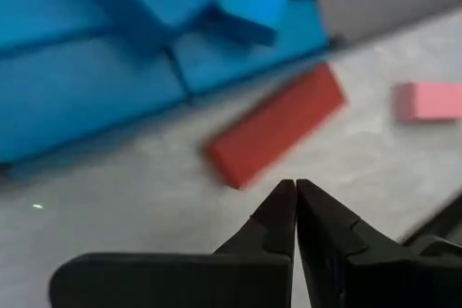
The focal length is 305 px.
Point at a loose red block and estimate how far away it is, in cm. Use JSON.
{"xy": [274, 126], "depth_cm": 14.2}
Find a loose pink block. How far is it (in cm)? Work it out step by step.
Location: (438, 101)
Endpoints: (437, 81), (437, 121)
Apparent size = 121 - 81 = 40 px
Physical size ≈ 2.6 cm
Depth = focal length × physical size / apparent size = 305 × 2.6 / 40 = 19.8 cm
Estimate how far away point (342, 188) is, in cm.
18.1
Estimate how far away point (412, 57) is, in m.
0.213
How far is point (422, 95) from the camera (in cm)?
19.2
